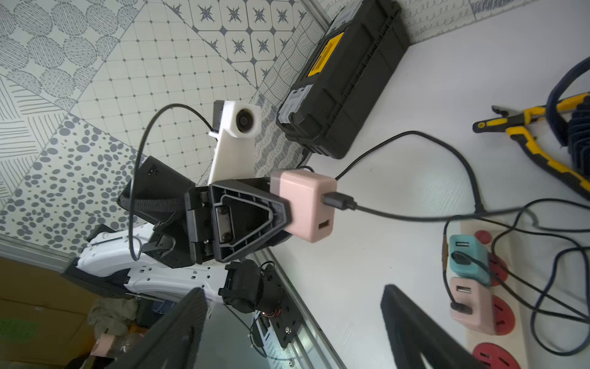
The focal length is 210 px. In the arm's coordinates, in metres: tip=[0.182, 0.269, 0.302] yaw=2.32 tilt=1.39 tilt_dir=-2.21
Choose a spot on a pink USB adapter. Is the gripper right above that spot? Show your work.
Pink USB adapter: at (305, 204)
Going straight down, the gripper lands: below the picture
Gap right in the picture ~ 0.009 m
Gap up in the picture ~ 0.051 m
Picture right, in the arm's axes = (cos(yaw), sin(yaw)) = (cos(2.32), sin(2.32)) = (-0.681, 0.732)
Picture up, in the arm's axes = (-sin(yaw), cos(yaw)) = (-0.732, -0.681)
Move = gap right * picture right + gap up * picture up = 0.009 * (-0.681, 0.732) + 0.051 * (-0.732, -0.681) = (-0.043, -0.028) m
New position = tip + move = (0.182, 0.269) + (-0.043, -0.028) = (0.139, 0.241) m
Distance to move = sqrt((-0.043)**2 + (-0.028)**2) = 0.051 m
Lined up (within 0.02 m)? 0.051 >= 0.02, so no
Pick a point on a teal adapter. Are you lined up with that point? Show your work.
Teal adapter: at (480, 272)
Going straight down, the gripper lands: below the picture
Gap right in the picture ~ 0.061 m
Gap up in the picture ~ 0.069 m
Picture right, in the arm's axes = (cos(yaw), sin(yaw)) = (cos(2.32), sin(2.32)) = (-0.681, 0.732)
Picture up, in the arm's axes = (-sin(yaw), cos(yaw)) = (-0.732, -0.681)
Move = gap right * picture right + gap up * picture up = 0.061 * (-0.681, 0.732) + 0.069 * (-0.732, -0.681) = (-0.092, -0.002) m
New position = tip + move = (0.182, 0.269) + (-0.092, -0.002) = (0.090, 0.267) m
Distance to move = sqrt((-0.092)**2 + (-0.002)**2) = 0.092 m
Lined up (within 0.02 m)? 0.092 >= 0.02, so no
